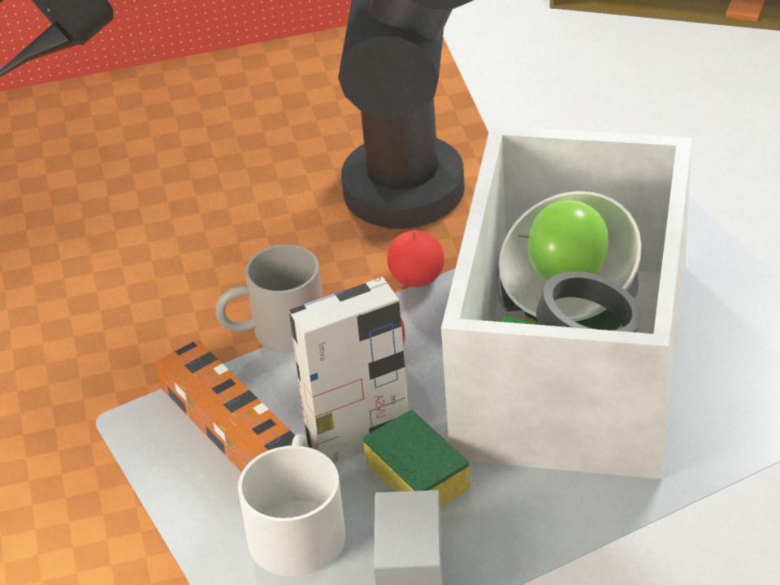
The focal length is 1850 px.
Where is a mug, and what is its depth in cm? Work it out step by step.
Position in the image: (270, 295)
Endpoints: (254, 329), (297, 246)
Span in pixels = sqrt((297 - 254)^2 + (329 - 246)^2) = 93 px
Physical span ≈ 9.5 cm
Depth = focal length * physical span / span in pixels = 1850 * 9.5 / 93 = 189.0 cm
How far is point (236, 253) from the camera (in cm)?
200.6
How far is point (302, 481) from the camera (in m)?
1.706
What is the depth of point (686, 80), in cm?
332.7
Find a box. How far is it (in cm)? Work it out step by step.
Position in the image: (349, 366)
Endpoints: (298, 378), (404, 363)
Span in pixels = sqrt((404 - 298)^2 + (378 - 363)^2) = 107 px
Physical span ≈ 9.9 cm
Depth = focal length * physical span / span in pixels = 1850 * 9.9 / 107 = 171.2 cm
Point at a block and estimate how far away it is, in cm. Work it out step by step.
Position in the image: (408, 539)
Endpoints: (375, 538), (441, 537)
Span in pixels = sqrt((441 - 375)^2 + (538 - 537)^2) = 66 px
Physical span ≈ 5.8 cm
Depth = focal length * physical span / span in pixels = 1850 * 5.8 / 66 = 162.6 cm
